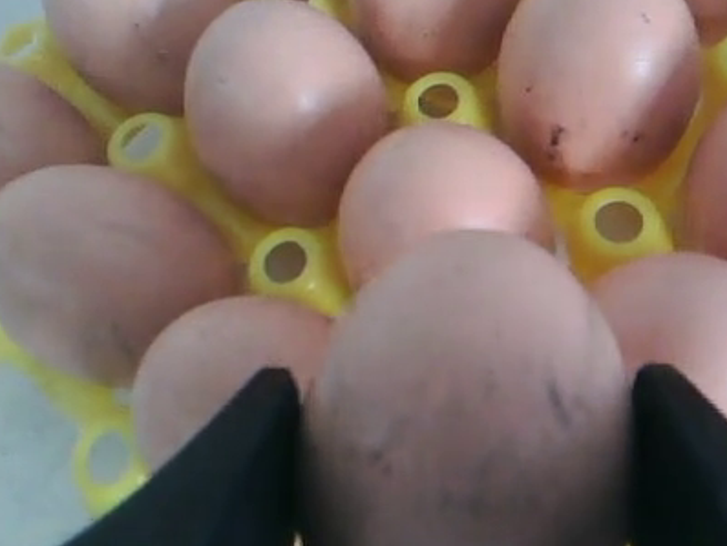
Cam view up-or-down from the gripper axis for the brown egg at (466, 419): up
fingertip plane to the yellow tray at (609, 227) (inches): 3
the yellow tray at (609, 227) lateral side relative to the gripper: right
